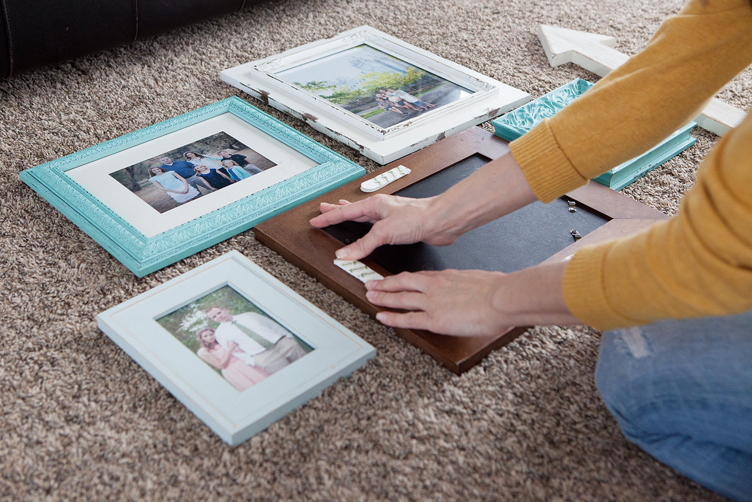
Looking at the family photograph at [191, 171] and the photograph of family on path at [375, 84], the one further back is the photograph of family on path.
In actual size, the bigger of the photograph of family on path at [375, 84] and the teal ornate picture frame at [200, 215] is the teal ornate picture frame.
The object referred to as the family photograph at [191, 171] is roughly 0.19 m long.
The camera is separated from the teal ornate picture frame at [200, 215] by 1.16 m.
